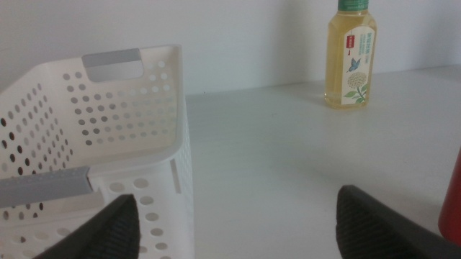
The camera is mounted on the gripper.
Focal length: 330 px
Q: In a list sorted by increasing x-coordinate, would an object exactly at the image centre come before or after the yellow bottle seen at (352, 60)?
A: before
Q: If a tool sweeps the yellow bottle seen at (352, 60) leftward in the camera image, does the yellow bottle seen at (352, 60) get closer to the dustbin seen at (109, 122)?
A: yes
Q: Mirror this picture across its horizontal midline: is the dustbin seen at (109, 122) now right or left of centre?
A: left
